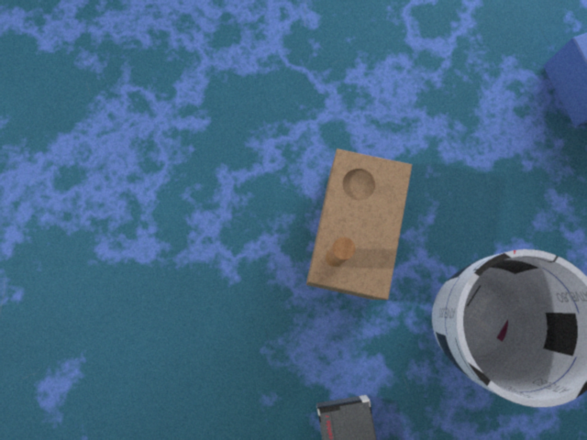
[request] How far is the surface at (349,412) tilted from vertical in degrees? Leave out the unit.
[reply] 90
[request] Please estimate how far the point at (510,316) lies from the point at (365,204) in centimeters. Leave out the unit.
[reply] 12.6
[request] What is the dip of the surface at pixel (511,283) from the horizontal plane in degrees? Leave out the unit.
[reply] 75
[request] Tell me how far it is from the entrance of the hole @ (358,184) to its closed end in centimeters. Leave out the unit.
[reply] 0.3
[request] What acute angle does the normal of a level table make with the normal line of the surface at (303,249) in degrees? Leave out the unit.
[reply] 0
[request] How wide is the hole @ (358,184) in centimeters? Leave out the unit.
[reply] 1.9
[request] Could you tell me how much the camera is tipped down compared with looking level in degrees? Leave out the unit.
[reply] 80
